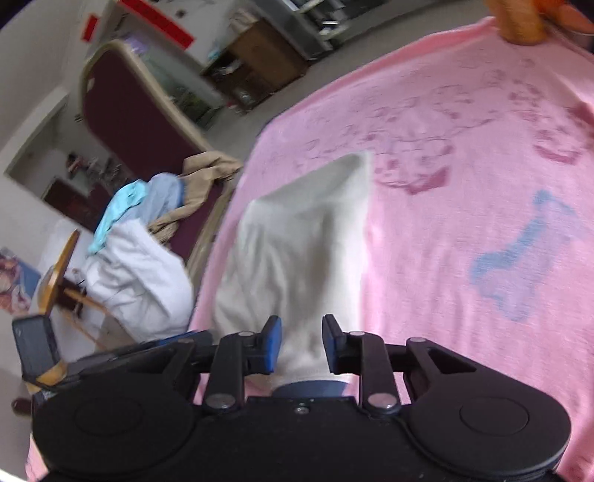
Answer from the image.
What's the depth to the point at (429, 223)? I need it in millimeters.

227 millimeters

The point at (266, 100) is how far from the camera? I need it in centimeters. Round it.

222 centimeters

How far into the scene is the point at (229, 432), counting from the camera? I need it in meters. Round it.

0.05 meters

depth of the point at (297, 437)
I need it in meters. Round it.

0.05 meters

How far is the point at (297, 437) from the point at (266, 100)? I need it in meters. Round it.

2.63 meters

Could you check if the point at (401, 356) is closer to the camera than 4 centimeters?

nope

